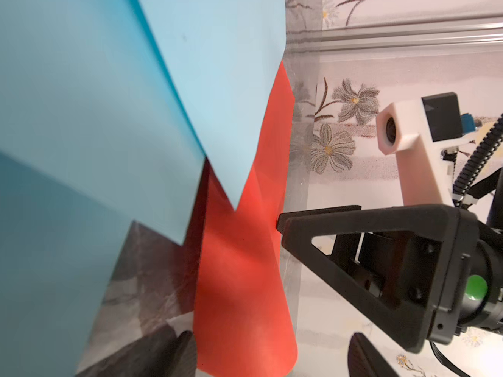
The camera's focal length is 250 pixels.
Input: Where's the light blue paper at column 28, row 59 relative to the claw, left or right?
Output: left
